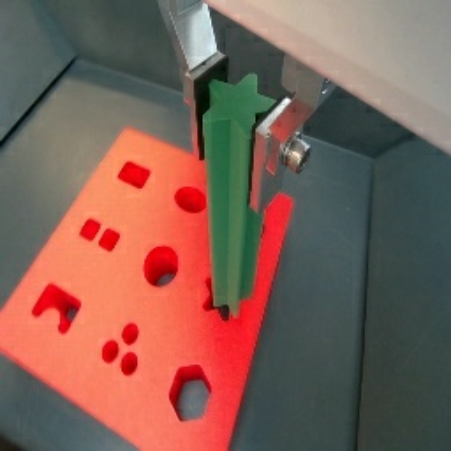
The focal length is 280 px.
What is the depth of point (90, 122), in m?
0.431
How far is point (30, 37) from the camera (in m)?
0.448
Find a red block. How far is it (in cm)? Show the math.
Pixel: (115, 314)
Edges: (44, 248), (255, 341)
Size in pixels = sqrt((255 - 44)^2 + (341 - 248)^2) = 231 px
Physical size ≈ 22.4 cm
Depth = focal length * physical size / size in pixels = 280 * 22.4 / 231 = 27.2 cm
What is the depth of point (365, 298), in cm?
31.8
